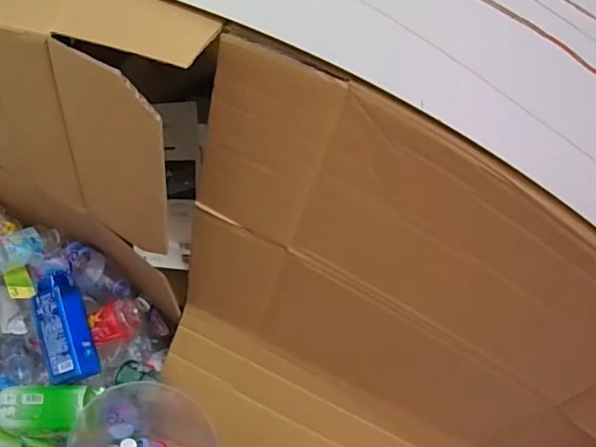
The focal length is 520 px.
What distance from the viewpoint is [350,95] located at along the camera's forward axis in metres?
0.47

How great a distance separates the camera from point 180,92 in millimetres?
771

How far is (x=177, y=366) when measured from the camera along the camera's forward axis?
34.41 inches

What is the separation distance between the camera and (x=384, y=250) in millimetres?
585

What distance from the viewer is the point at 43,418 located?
702mm

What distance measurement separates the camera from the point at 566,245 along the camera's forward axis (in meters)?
0.45

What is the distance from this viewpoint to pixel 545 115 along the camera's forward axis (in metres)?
0.40

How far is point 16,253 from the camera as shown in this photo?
2.526 feet
